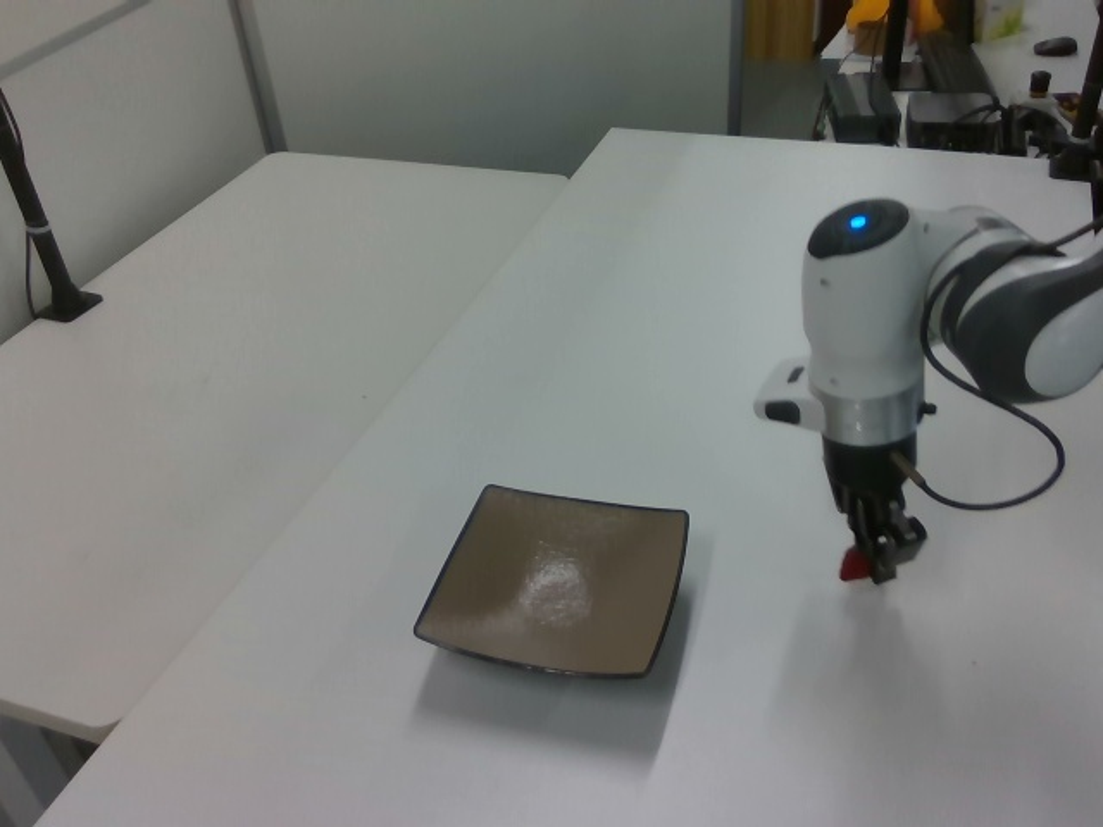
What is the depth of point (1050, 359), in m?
0.695
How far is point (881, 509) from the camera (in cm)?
87.4
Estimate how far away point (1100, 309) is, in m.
0.691
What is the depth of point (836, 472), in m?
0.874
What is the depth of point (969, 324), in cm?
72.9
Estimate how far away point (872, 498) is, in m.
0.884
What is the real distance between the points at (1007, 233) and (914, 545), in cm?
26.6
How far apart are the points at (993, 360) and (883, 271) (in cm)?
9.6
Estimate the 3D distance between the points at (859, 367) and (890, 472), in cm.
11.4
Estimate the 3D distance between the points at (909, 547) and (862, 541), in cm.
9.7
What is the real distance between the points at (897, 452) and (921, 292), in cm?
14.3
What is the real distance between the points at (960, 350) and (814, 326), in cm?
10.5
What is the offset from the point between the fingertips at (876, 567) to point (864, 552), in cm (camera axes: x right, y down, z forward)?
-0.9, -1.3, 0.7
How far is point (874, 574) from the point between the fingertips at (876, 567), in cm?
2.5
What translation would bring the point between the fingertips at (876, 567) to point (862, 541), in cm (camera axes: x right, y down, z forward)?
-1.3, -2.4, -0.2
